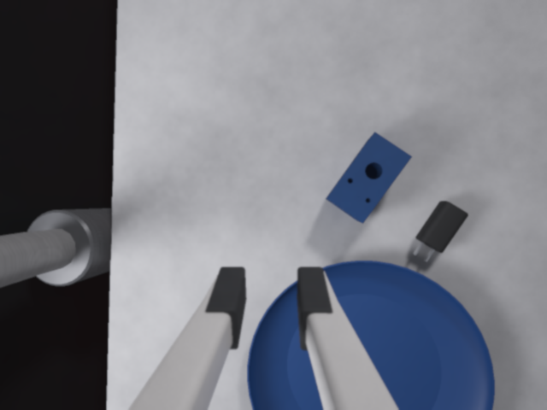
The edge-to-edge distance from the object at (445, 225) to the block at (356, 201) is 2 inches.
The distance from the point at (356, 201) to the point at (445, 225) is 4 inches.
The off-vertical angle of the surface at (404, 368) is 90 deg.
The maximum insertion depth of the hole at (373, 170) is 1 inch.
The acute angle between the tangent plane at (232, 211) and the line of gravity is 90 deg.
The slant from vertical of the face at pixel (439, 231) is 90 deg.
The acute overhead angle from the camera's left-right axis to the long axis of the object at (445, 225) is 57 deg.
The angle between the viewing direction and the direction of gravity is 7 deg.
